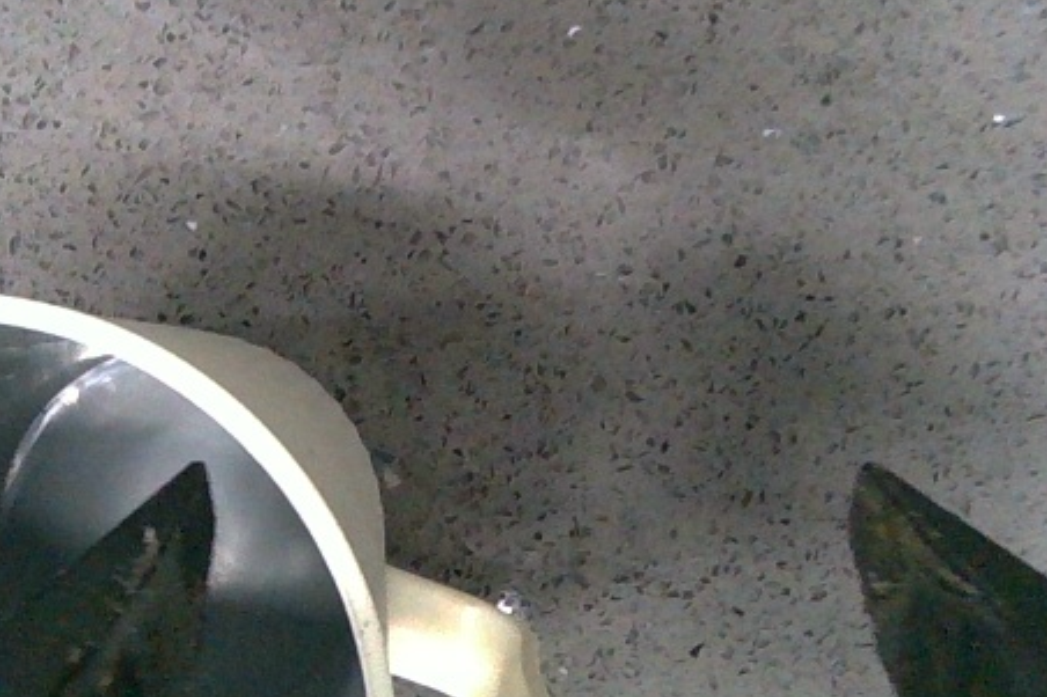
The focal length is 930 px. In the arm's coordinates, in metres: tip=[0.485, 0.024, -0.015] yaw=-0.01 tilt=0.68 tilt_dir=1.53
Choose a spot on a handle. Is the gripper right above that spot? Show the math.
Handle: pixel (450, 644)
Going straight down, the gripper lands at: (467, 459)
Gap right in the image ≈ -0.005 m
Gap up in the image ≈ -0.027 m
Image right, in the arm's axes = (cos(yaw), sin(yaw)) = (cos(-0.01), sin(-0.01)) = (1.000, -0.010)
Image up, in the arm's axes = (-sin(yaw), cos(yaw)) = (0.010, 1.000)
Move = gap right × image right + gap up × image up = -0.005 × (1.000, -0.010) + (-0.027) × (0.010, 1.000) = (-0.005, -0.027) m
Goal = tip + move = (0.485, 0.024) + (-0.005, -0.027) = (0.480, -0.003) m
Distance to move = √((-0.005)² + (-0.027)²) = 0.027 m
Lined up (within 0.02 m)? 0.027 ≥ 0.02, so no
